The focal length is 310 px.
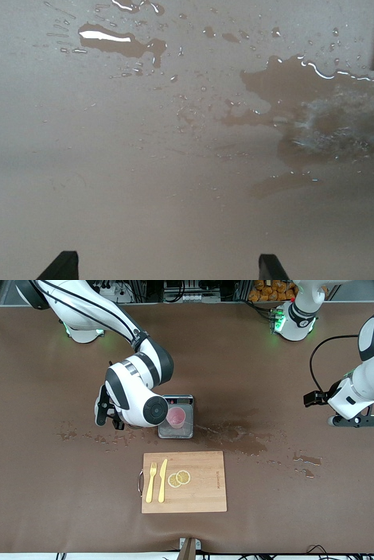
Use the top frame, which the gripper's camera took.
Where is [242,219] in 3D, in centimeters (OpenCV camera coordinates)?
(9.2, 13.0, 49.8)

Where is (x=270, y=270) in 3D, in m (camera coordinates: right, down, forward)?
(0.036, 0.056, 0.128)

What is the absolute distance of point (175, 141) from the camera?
18.16 inches

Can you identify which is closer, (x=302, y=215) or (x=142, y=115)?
(x=142, y=115)

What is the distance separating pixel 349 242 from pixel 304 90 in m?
0.276

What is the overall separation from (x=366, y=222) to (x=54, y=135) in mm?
516

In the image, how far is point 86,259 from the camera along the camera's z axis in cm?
51.9

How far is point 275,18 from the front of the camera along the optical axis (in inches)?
16.30

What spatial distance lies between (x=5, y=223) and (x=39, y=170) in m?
0.116

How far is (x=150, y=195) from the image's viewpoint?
0.486 metres

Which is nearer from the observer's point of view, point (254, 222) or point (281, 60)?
point (281, 60)

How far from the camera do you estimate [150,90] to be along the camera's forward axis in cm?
44.1

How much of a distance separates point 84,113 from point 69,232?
8.09 inches

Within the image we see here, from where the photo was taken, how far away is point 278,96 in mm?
443

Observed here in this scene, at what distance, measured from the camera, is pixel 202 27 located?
16.46 inches

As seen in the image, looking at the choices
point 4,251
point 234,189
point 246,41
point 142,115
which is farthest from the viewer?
point 4,251

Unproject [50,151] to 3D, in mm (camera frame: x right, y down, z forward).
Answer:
(-207, 18, 466)

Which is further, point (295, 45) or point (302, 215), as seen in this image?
point (302, 215)

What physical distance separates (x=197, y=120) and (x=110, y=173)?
0.157m

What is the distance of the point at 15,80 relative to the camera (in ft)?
1.433

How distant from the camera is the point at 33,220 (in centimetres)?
49.9

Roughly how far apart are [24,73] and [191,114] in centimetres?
24.1

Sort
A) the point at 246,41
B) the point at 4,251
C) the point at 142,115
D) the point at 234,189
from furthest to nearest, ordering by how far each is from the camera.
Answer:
the point at 4,251 → the point at 234,189 → the point at 142,115 → the point at 246,41
